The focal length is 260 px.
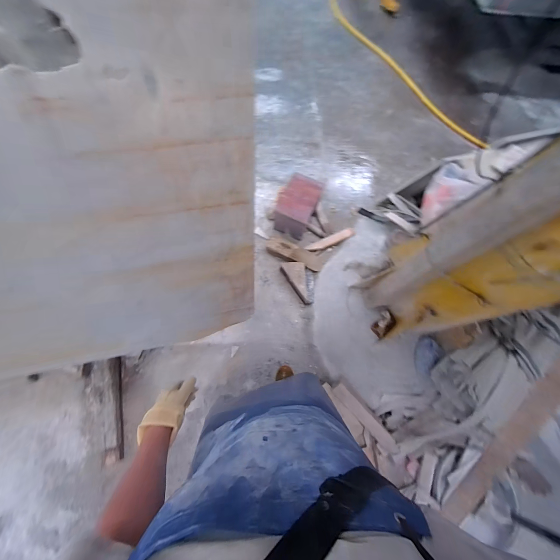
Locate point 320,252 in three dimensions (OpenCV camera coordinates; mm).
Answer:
(246, -169, 1596)

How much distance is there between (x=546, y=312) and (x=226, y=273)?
1.300 meters

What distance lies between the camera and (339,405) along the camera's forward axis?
1.242 m

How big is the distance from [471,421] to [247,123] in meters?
1.254

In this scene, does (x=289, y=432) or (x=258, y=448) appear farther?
(x=289, y=432)

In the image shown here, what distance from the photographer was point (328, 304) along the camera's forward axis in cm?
141.1

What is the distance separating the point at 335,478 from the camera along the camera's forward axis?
9.89 inches

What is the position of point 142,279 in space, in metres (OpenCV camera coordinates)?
(-0.377, 0.000, 0.718)

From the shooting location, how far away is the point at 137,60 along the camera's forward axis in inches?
12.11

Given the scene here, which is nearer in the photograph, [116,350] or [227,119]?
[227,119]

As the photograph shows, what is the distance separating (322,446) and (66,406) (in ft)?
4.232

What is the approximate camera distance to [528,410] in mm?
1090

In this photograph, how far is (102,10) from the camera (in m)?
0.266

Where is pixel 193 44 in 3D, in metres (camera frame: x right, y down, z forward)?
(-0.100, -0.272, 0.303)

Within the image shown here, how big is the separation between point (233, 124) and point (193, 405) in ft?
3.947

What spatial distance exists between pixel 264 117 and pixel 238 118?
6.216 ft

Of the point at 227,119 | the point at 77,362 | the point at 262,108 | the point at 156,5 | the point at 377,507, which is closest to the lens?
the point at 377,507

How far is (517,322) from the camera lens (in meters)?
1.274

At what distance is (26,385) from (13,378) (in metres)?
0.055

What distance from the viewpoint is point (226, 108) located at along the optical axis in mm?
367

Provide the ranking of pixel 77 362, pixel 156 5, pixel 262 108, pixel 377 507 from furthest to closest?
pixel 262 108 → pixel 77 362 → pixel 156 5 → pixel 377 507

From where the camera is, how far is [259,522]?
0.203m

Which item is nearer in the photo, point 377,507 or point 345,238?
point 377,507
